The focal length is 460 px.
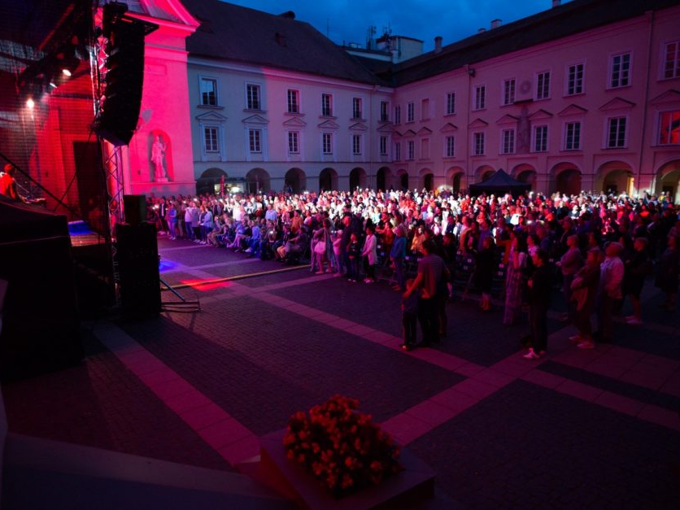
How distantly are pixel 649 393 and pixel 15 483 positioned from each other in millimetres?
7259

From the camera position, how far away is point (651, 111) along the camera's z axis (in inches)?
1050

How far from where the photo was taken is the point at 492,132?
3500cm

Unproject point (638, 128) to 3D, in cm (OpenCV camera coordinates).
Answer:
(1743, -741, 2718)

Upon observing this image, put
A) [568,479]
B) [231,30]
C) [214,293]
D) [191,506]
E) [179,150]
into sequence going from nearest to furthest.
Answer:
1. [191,506]
2. [568,479]
3. [214,293]
4. [179,150]
5. [231,30]

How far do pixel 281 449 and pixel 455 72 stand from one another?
127 feet

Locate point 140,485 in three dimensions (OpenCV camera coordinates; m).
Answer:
(-0.97, 1.12, 2.22)

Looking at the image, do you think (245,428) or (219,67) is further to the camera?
(219,67)

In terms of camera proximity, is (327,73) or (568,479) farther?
(327,73)

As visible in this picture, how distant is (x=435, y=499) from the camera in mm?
2604

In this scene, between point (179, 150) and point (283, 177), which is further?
point (283, 177)

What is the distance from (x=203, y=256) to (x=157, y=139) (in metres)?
14.7

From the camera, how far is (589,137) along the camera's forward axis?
29.6 metres

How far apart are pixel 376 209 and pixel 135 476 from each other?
17999mm

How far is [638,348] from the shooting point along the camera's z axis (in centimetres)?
800

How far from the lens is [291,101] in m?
38.6

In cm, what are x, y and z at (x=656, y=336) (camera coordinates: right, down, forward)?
(584, 150, 860)

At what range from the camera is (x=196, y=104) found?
32.8 meters

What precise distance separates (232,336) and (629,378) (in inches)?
261

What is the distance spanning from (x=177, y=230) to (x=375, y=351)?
58.9ft

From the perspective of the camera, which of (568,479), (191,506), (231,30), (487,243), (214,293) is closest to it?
(191,506)

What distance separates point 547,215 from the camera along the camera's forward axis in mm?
14392

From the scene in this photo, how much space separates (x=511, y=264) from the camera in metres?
9.10
